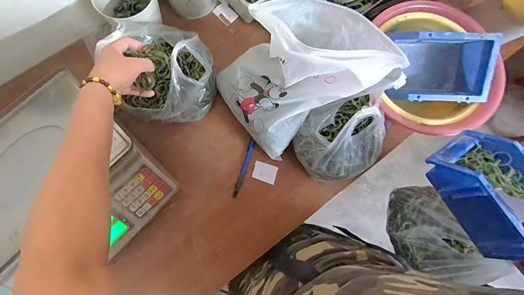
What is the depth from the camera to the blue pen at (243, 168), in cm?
53.6
